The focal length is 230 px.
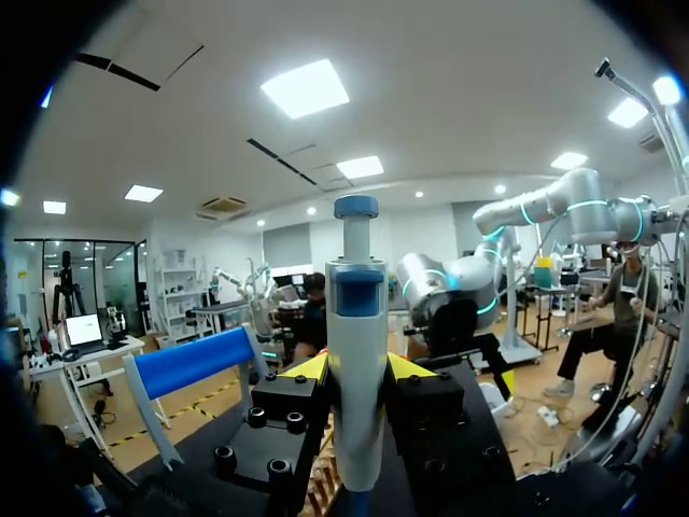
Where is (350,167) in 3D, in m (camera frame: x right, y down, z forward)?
(-0.078, -1.485, 3.096)

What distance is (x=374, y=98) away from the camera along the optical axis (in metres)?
1.67

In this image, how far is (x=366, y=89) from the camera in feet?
5.04

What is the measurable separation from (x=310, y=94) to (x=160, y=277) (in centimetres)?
421.5

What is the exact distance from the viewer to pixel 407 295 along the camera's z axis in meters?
0.43

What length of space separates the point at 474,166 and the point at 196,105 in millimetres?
3904

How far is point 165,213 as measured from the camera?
3279 millimetres

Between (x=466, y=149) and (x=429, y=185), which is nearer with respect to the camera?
(x=466, y=149)

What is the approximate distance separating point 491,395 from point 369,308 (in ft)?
5.27

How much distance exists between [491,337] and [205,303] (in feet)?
17.83

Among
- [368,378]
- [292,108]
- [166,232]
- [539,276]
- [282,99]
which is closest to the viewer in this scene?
[368,378]

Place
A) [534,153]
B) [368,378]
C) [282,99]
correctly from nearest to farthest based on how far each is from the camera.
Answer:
[368,378] → [282,99] → [534,153]

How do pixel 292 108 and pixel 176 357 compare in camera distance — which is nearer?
pixel 176 357

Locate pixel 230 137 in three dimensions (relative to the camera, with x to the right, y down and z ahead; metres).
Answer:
(-1.320, -1.400, 1.856)

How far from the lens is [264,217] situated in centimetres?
463.9

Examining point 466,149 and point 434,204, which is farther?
point 434,204

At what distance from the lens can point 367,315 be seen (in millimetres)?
78

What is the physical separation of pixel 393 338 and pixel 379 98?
320.3 cm

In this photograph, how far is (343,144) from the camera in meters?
2.50

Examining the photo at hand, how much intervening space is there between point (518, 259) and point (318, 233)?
4774 millimetres

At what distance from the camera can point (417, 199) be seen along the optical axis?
15.772 ft

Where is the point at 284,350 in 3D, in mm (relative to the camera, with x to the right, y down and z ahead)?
(-851, 971, 2533)

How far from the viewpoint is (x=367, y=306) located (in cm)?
7.9
